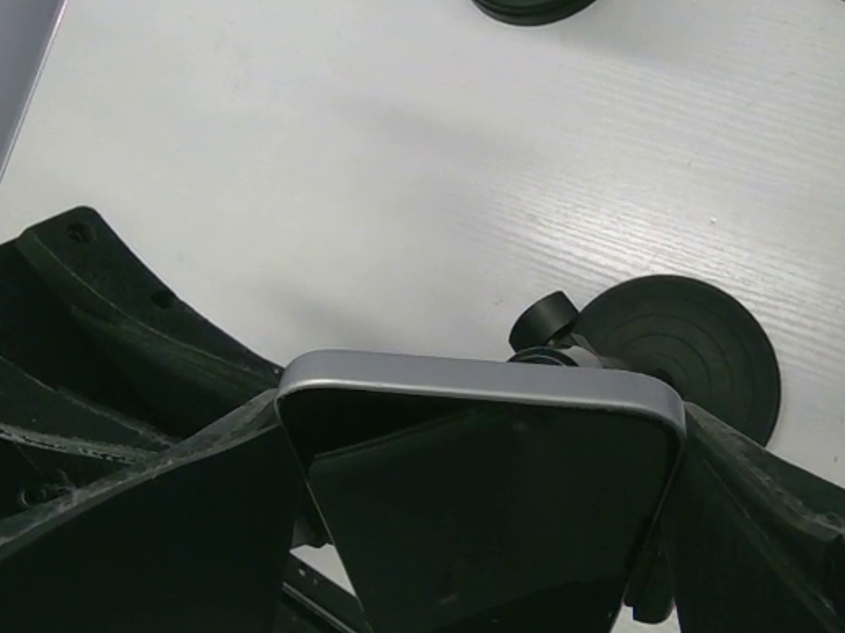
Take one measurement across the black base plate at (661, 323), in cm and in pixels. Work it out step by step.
True size ≈ 9.8 cm
Edges: (605, 291), (780, 390)
Apparent size = √((780 − 605)² + (390 − 291)²) = 201 px
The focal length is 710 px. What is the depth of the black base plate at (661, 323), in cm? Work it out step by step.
Distance = focal length × true size / apparent size = 710 × 9.8 / 201 = 34.6 cm
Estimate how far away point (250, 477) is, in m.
0.111
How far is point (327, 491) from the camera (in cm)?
13.0
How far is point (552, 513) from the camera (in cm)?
13.1
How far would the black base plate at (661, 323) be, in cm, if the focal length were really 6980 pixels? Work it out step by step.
Distance = focal length × true size / apparent size = 6980 × 9.8 / 201 = 340.3 cm
